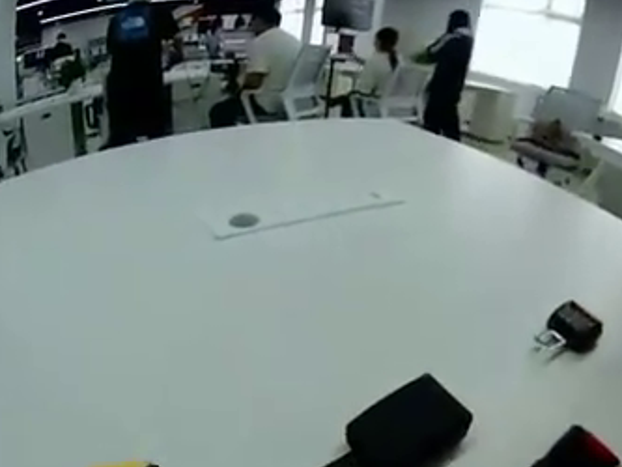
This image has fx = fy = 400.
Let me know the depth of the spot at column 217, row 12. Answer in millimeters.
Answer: 4215 mm from the camera.
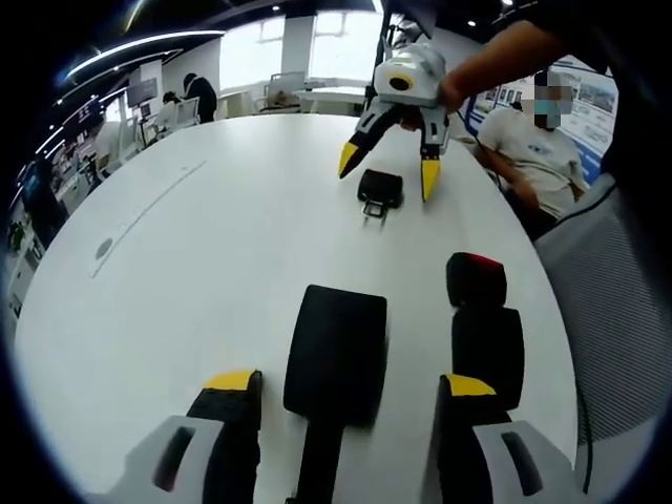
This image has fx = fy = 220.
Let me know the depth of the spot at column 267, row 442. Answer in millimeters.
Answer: 91 mm from the camera.
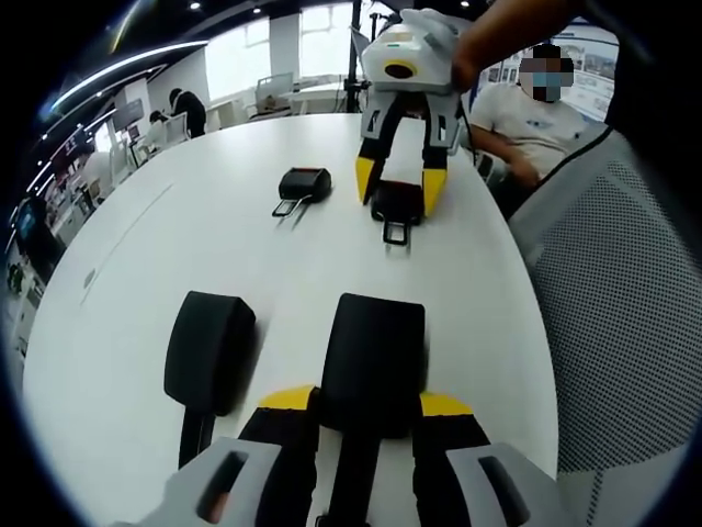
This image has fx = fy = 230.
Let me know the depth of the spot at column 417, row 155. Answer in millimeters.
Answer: 345 mm from the camera.
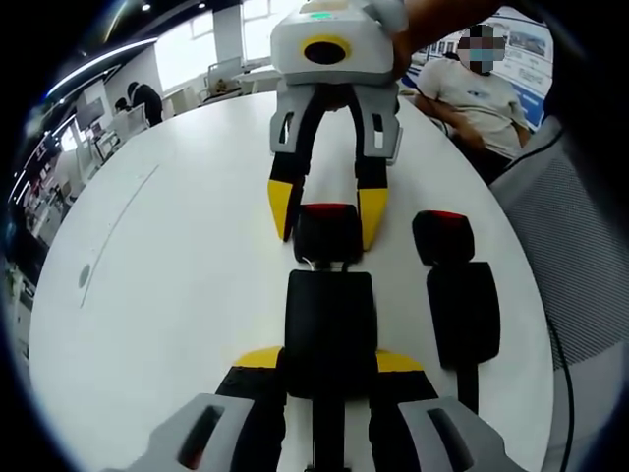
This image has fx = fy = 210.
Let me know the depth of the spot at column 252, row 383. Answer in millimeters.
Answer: 70 mm from the camera.
